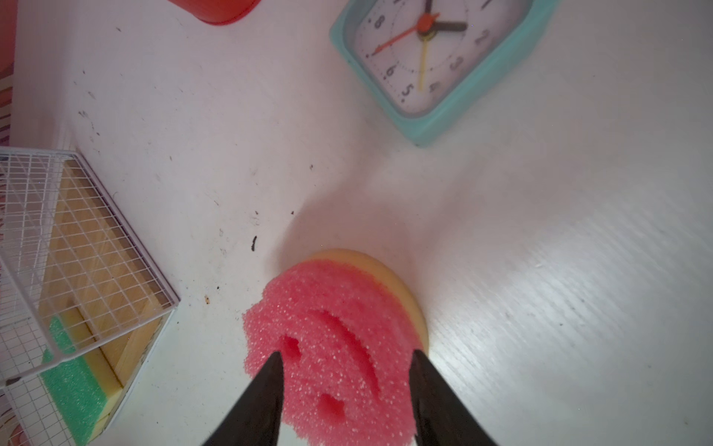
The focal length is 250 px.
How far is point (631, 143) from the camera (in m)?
0.095
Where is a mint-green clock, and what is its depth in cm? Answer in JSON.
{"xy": [429, 51], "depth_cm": 9.2}
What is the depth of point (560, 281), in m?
0.111
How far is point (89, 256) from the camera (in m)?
0.272
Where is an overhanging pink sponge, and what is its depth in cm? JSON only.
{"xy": [342, 324], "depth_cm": 12.0}
